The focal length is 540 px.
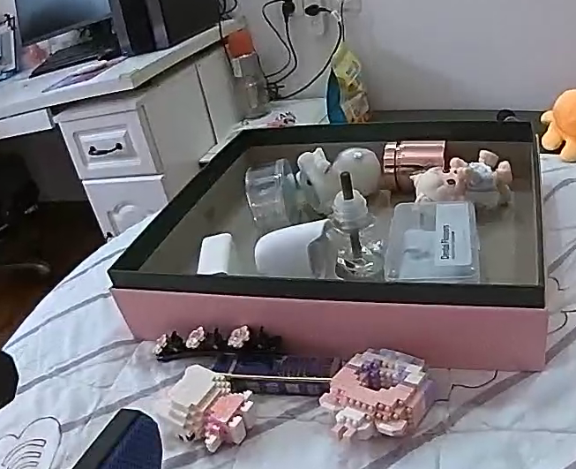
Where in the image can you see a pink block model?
[382, 389]

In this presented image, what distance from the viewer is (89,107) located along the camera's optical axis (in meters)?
1.25

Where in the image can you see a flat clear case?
[435, 244]

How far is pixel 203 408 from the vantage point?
28.4cm

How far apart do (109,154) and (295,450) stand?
1169 millimetres

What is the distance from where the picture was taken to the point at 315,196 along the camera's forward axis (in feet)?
1.48

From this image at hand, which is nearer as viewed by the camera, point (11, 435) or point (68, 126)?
point (11, 435)

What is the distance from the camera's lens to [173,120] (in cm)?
131.4

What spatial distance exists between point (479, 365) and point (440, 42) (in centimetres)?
127.6

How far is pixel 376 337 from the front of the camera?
299 mm

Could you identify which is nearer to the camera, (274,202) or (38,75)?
(274,202)

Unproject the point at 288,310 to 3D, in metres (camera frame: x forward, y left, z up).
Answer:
(0.312, 0.000, -0.043)

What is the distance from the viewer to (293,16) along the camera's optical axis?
1482mm

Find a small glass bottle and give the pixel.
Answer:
[347, 232]

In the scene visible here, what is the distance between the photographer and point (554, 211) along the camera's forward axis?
15.52 inches

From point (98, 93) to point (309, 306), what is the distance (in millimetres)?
1093

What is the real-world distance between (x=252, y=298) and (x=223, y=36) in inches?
51.88

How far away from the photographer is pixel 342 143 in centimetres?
49.8

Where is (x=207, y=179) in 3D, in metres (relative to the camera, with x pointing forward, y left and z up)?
(0.476, 0.071, 0.048)

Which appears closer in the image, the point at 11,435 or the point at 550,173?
the point at 11,435
